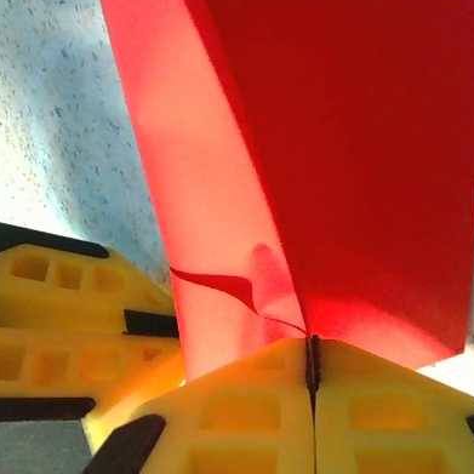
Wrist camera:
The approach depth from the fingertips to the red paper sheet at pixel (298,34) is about 1.1cm.
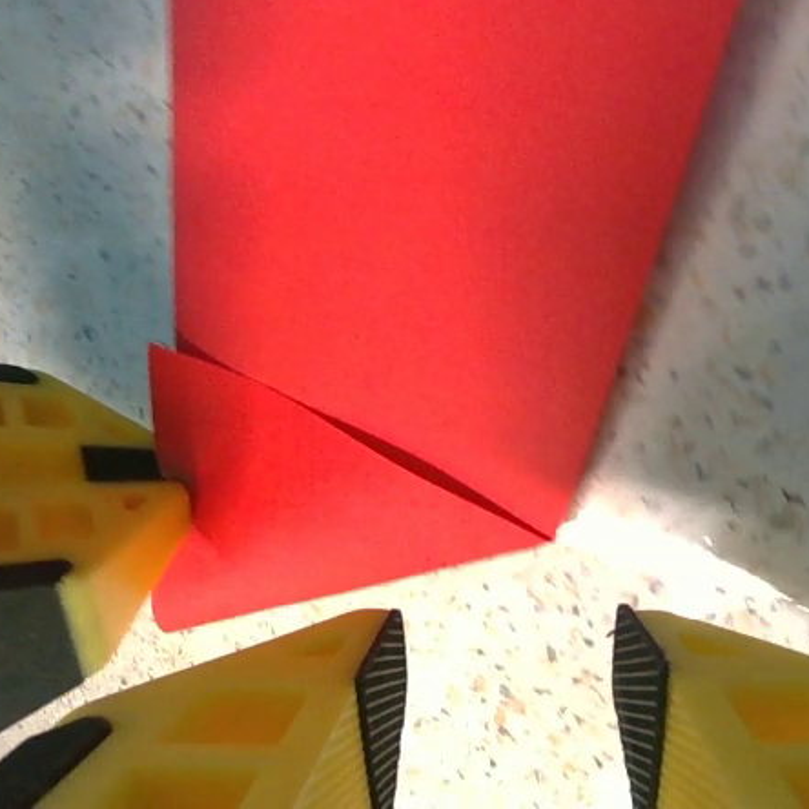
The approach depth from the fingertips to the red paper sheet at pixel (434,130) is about 5.3cm.
